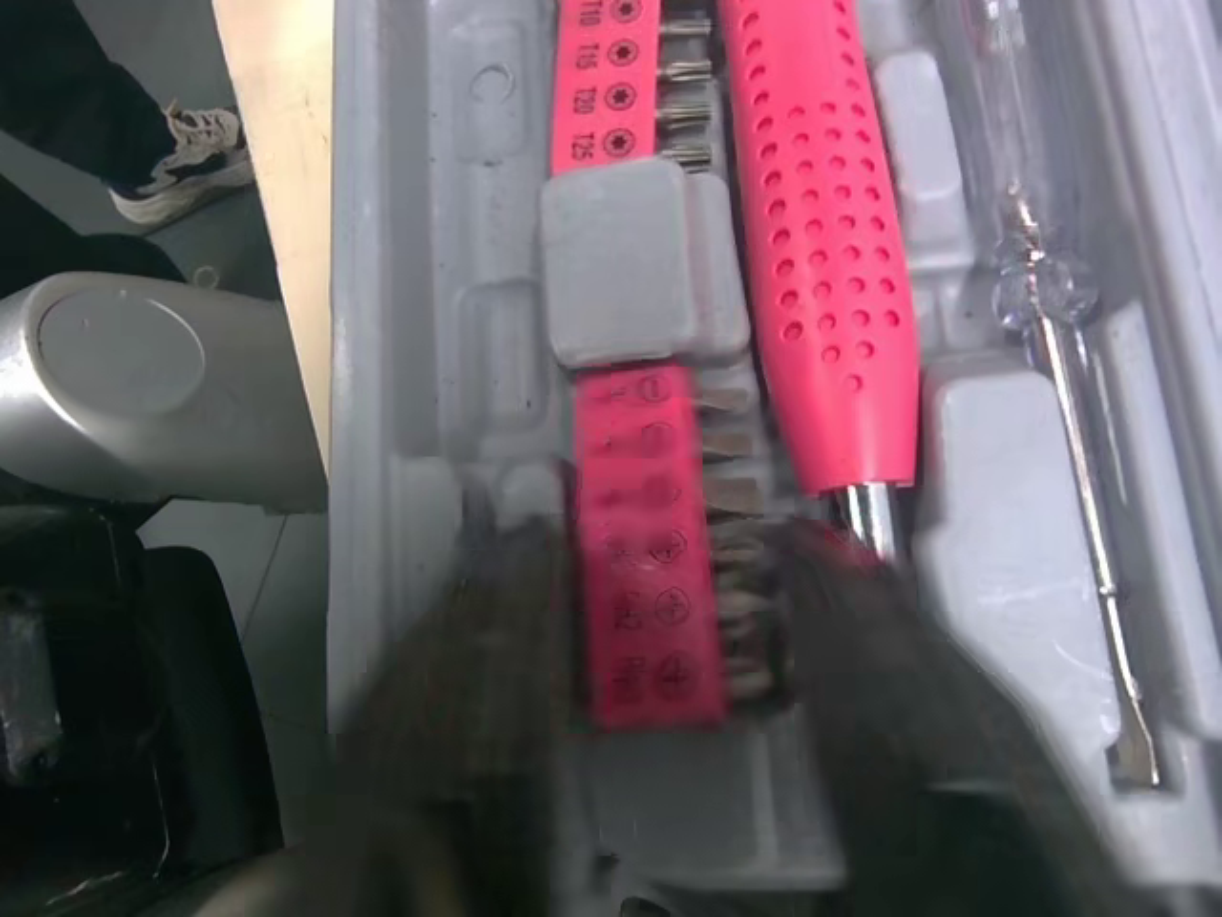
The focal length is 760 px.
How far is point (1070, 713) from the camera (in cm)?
8.8
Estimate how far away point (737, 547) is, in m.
0.092
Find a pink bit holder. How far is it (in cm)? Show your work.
Location: (650, 575)
Endpoints: (628, 369), (660, 725)
Apparent size = sqrt((660 - 628)**2 + (725 - 369)**2) = 357 px
Actual size ~ 4.7 cm
Depth = focal length * actual size / apparent size = 760 * 4.7 / 357 = 10.0 cm
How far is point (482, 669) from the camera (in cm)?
6.8
